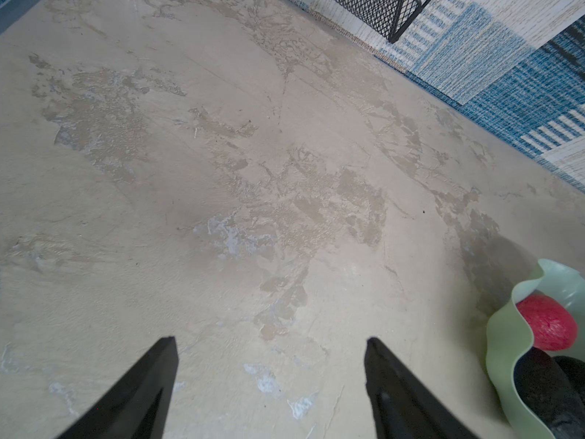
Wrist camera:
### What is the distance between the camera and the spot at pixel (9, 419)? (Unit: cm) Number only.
14.1

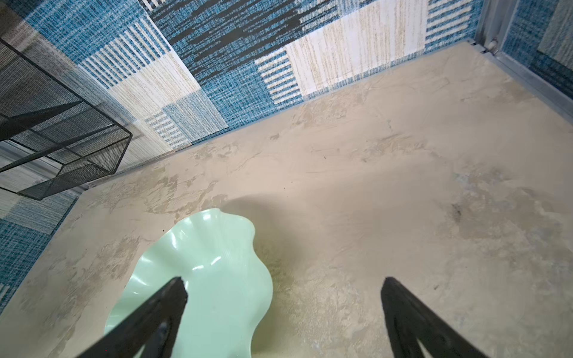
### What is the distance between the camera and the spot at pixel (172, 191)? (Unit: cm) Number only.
46.9

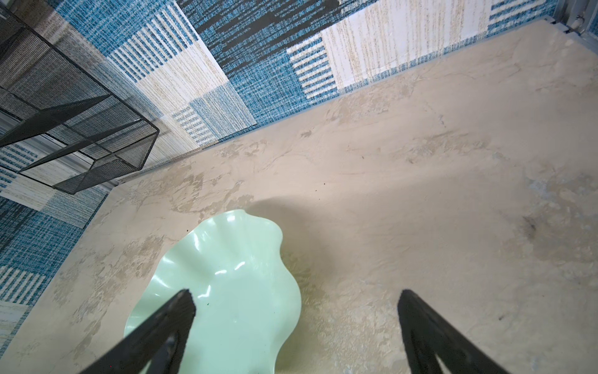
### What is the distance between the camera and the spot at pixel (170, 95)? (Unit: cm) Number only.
49.8

